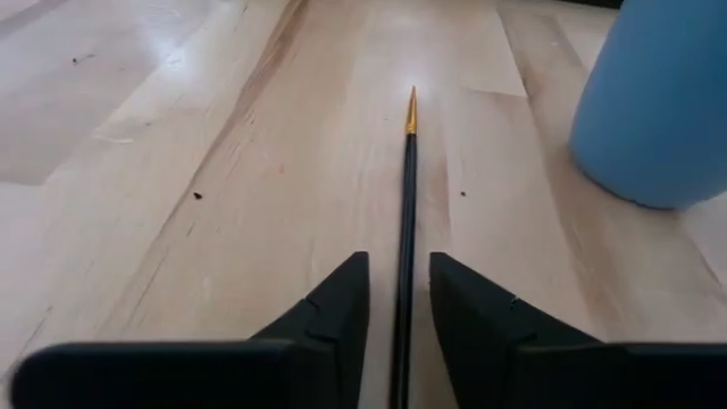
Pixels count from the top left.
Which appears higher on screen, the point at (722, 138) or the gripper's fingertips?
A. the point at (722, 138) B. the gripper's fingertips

A

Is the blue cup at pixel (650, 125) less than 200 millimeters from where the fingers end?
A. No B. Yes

B

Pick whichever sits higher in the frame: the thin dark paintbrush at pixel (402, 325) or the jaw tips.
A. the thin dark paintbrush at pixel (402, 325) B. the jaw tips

B

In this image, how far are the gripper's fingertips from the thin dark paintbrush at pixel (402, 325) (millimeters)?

15 millimeters

